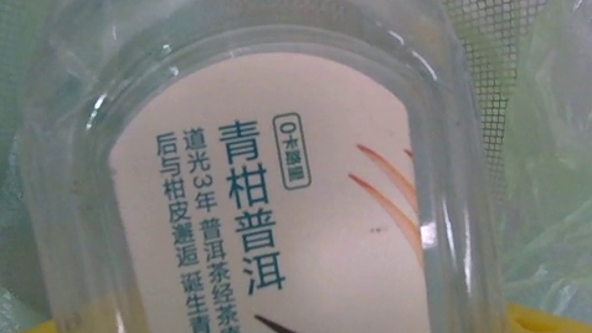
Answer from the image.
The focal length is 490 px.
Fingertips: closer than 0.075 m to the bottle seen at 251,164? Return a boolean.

True

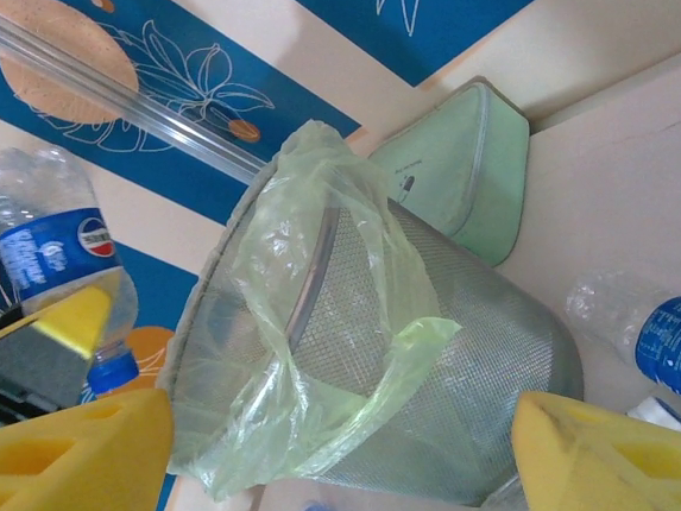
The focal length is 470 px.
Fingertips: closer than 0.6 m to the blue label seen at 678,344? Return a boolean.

True

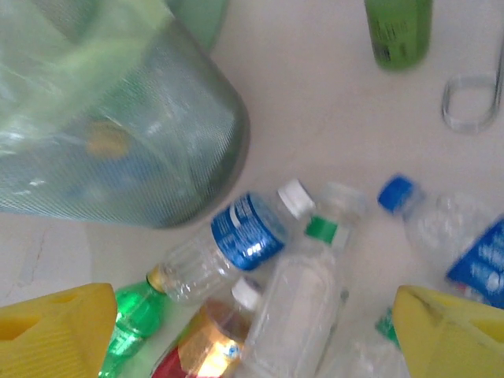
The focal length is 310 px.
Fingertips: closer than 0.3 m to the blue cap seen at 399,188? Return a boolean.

True

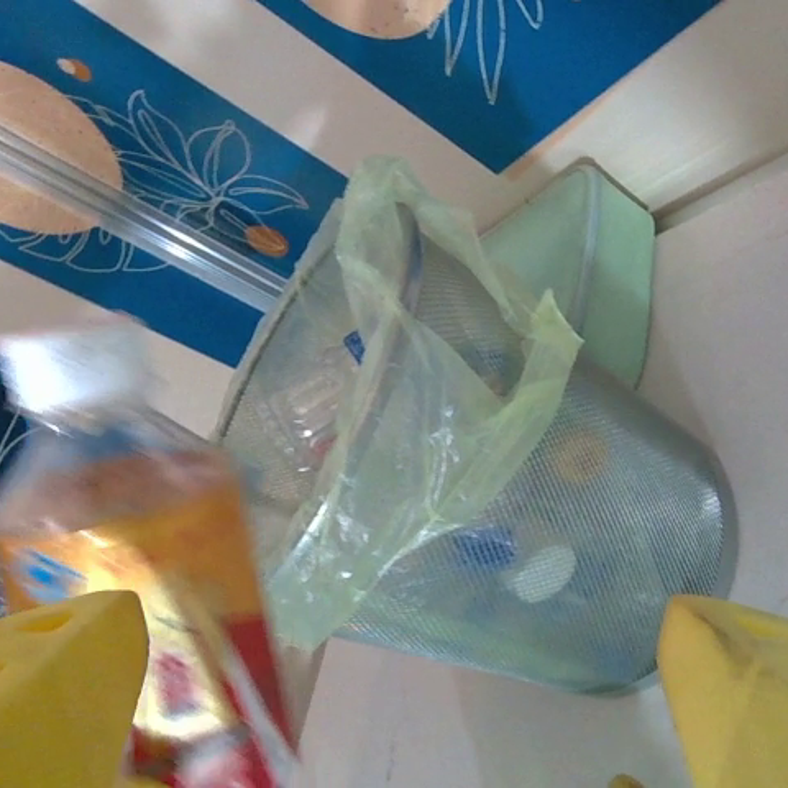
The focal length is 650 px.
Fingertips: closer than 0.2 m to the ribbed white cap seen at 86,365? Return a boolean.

True

